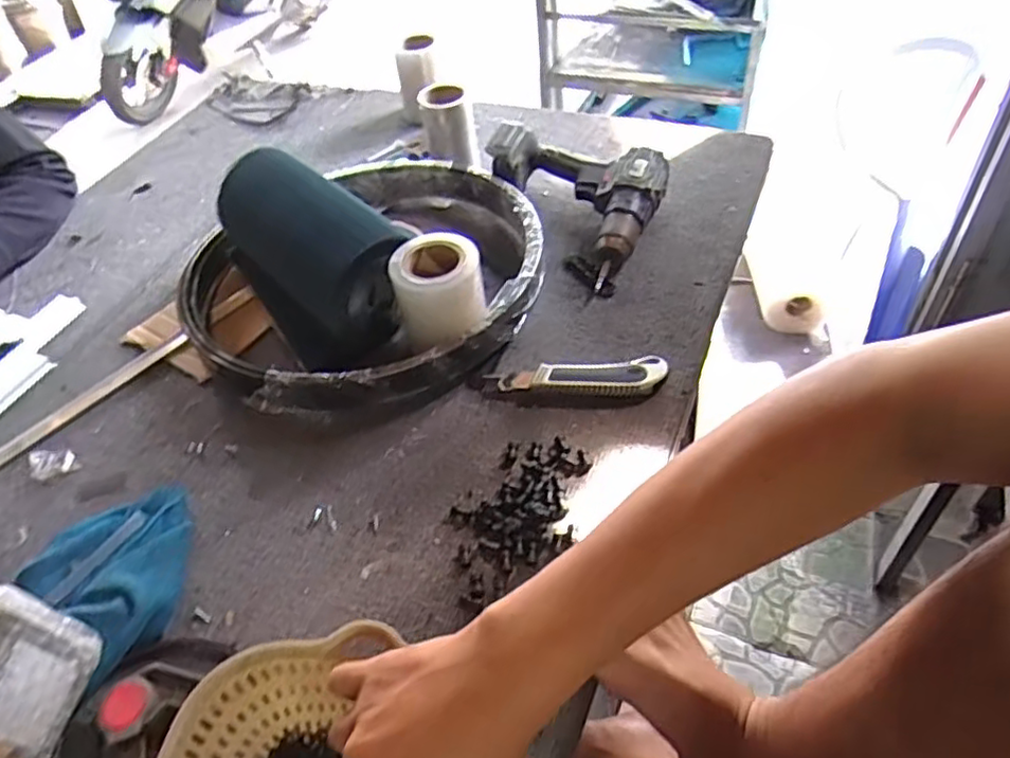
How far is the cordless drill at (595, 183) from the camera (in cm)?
78.5
